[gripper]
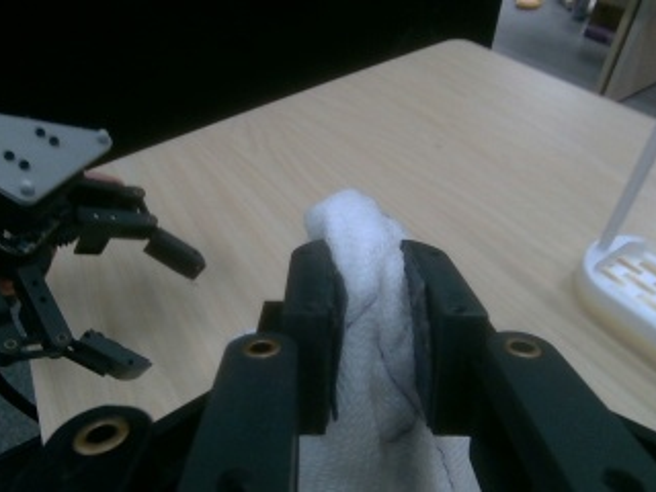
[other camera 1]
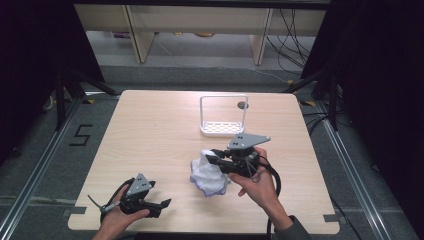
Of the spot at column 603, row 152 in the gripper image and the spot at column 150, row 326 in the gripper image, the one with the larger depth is the spot at column 603, row 152 in the gripper image.
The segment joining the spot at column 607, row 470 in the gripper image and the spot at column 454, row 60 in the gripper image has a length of fifty-nine centimetres.
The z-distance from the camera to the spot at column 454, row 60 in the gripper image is fifty-seven centimetres.
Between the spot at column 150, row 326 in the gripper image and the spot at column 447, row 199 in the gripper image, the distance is twenty-six centimetres.
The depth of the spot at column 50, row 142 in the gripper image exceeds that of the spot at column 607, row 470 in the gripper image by seventeen centimetres.
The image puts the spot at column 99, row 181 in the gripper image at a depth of twenty-eight centimetres.
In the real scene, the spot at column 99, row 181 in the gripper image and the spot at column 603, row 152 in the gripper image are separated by forty-three centimetres, point to point.
